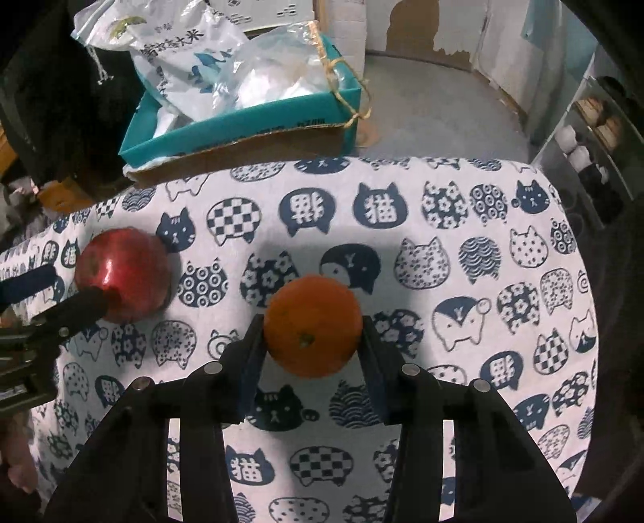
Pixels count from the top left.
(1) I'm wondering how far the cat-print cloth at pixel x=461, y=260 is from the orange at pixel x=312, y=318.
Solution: around 5.0 inches
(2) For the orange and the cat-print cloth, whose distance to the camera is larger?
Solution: the cat-print cloth
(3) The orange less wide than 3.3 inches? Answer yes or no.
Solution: yes
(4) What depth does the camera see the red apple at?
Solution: around 4.6 inches
